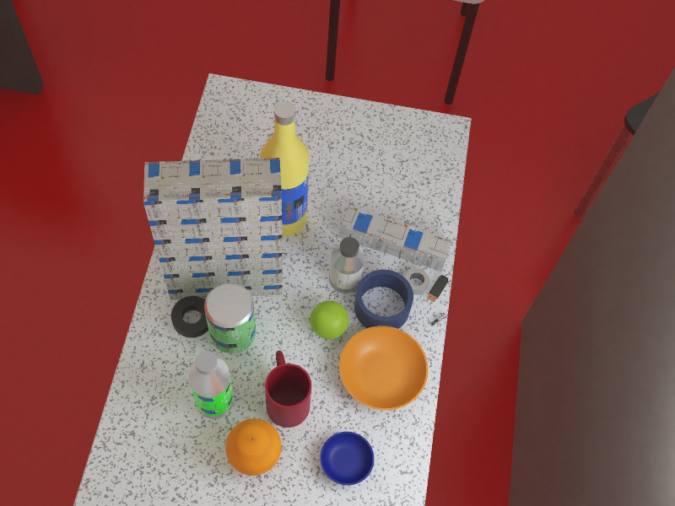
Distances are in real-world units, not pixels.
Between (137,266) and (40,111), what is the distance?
2.041ft

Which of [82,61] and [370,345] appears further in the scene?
[82,61]

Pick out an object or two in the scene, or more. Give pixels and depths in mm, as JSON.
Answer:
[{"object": "plug", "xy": [437, 287], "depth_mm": 1431}, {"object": "bowl", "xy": [383, 368], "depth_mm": 1364}, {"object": "box", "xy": [395, 238], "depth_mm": 1435}]

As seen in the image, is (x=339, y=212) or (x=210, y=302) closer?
(x=210, y=302)

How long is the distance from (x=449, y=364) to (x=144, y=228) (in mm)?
926

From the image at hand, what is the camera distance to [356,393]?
4.351 feet

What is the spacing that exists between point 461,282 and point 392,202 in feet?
3.040

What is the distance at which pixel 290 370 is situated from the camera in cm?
127.9

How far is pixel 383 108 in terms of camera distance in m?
1.614

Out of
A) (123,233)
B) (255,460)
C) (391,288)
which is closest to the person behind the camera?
(255,460)

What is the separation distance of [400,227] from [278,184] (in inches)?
13.58

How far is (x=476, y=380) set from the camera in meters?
2.256

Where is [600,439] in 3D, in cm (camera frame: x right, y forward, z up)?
(45.1, 147.4, -32.0)

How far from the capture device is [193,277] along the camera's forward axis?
1341 mm

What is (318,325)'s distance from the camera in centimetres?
134.7

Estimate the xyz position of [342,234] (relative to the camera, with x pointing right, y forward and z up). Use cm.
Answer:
(0.8, 146.4, 3.1)

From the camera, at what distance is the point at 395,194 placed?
152.5 centimetres

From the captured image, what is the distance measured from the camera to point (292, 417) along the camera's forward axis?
1.269m
